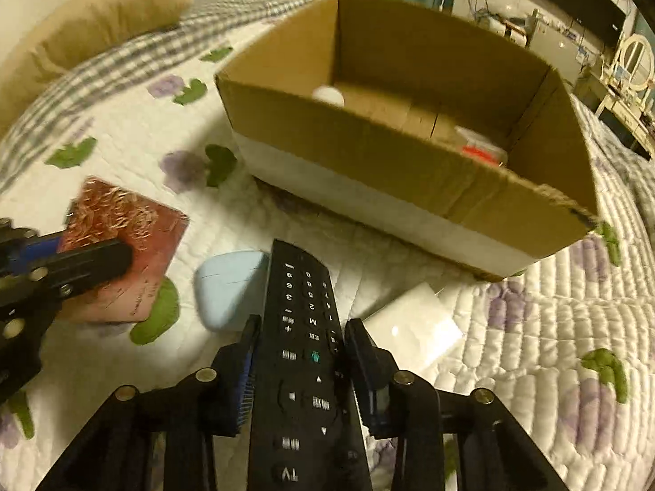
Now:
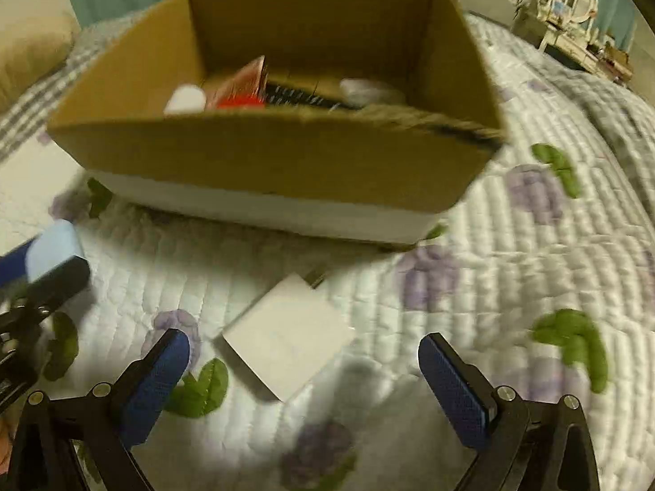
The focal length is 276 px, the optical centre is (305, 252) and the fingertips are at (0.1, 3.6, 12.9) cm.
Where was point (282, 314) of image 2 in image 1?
[414, 314]
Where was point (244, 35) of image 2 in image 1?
[379, 56]
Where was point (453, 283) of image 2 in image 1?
[525, 313]
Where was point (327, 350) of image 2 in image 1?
[443, 350]
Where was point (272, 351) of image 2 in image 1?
[403, 342]
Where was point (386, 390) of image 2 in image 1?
[471, 388]
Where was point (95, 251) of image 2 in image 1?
[215, 221]
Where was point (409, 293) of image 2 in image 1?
[494, 315]
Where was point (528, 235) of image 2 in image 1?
[581, 287]
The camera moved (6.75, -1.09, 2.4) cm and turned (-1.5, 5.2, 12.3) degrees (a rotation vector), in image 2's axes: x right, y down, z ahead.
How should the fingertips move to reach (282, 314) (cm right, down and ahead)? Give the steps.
Match in image 1: (414, 314)
Lens distortion: too large to triangulate
Estimated depth ≈ 13.3 cm
Right of the camera = (x - centre x) × depth / focal length = (282 - 305) × 13.3 / 276 = -1.1 cm
Down from the camera = (y - centre y) × depth / focal length = (314 - 252) × 13.3 / 276 = 3.0 cm
From the fingertips = (right, down, depth) - fingertips = (-1.1, 3.0, 13.3) - (0.1, 3.6, 12.9) = (-1.2, -0.6, 0.4) cm
Between the fingers? maybe
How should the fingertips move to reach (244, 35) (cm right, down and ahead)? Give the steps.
Match in image 1: (379, 56)
Lens distortion: too large to triangulate
Estimated depth ≈ 19.6 cm
Right of the camera ≈ -5.7 cm
Down from the camera ≈ -20.4 cm
From the fingertips = (right, down, depth) - fingertips = (-5.7, -20.4, 19.6) - (0.1, 3.6, 12.9) = (-5.8, -24.0, 6.7) cm
Between the fingers? no
